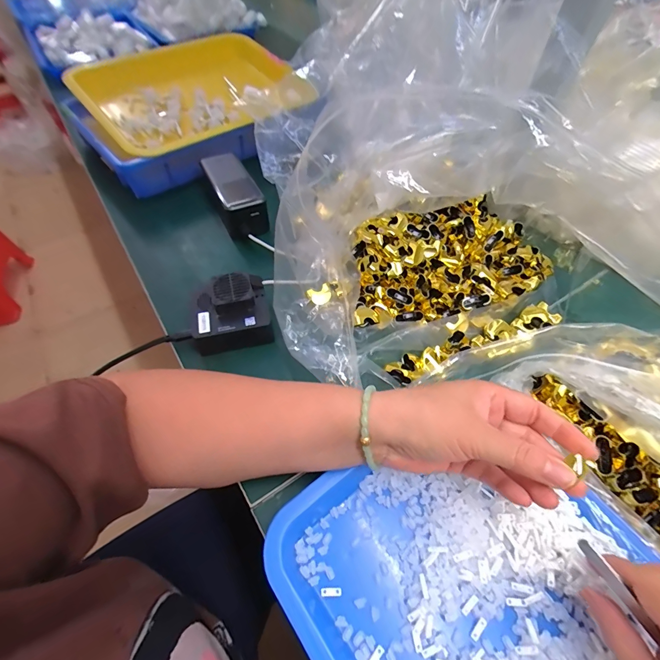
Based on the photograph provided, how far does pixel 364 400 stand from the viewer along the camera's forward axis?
9.79 inches

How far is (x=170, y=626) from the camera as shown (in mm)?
242

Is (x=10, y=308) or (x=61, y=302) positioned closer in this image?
(x=10, y=308)

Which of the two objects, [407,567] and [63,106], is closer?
[407,567]

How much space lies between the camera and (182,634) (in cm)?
24.4

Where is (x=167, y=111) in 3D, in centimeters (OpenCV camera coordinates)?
(-25.0, -33.7, 55.1)

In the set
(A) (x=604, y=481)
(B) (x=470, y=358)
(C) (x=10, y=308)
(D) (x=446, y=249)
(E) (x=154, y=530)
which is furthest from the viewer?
(C) (x=10, y=308)

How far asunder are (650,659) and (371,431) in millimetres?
185

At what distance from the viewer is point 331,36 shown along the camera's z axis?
588mm

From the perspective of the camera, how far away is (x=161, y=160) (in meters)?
0.48

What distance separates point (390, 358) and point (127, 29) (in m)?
1.08

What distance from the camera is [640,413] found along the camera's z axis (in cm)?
28.9

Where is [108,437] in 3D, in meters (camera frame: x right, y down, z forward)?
(-0.155, 0.076, 0.251)

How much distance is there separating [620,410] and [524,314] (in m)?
0.13

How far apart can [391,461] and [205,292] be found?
0.816 feet

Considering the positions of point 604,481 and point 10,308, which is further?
point 10,308

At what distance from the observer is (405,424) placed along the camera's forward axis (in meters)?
0.24

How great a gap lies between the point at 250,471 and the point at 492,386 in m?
0.19

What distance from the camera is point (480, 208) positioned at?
1.526ft

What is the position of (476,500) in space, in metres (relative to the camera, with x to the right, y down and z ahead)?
(0.115, 0.134, 0.280)

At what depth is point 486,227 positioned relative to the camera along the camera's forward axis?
1.434 feet

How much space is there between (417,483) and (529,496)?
0.09 metres

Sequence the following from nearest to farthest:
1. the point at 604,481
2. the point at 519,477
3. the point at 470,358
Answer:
the point at 519,477, the point at 604,481, the point at 470,358
